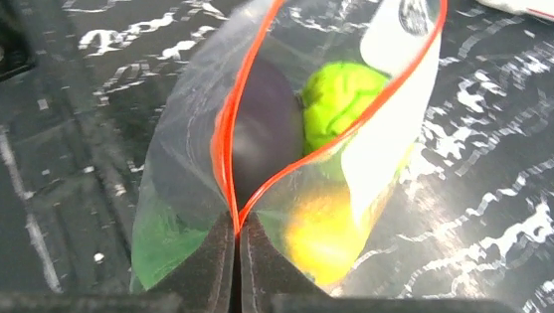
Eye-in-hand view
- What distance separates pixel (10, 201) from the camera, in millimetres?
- around 354 mm
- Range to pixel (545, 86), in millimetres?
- around 441 mm
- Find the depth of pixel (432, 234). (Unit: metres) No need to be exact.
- around 0.39 m
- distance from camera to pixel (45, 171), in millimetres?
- around 366 mm
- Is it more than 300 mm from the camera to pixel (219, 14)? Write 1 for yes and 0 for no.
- 1
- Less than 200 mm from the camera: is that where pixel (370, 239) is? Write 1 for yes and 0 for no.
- 0
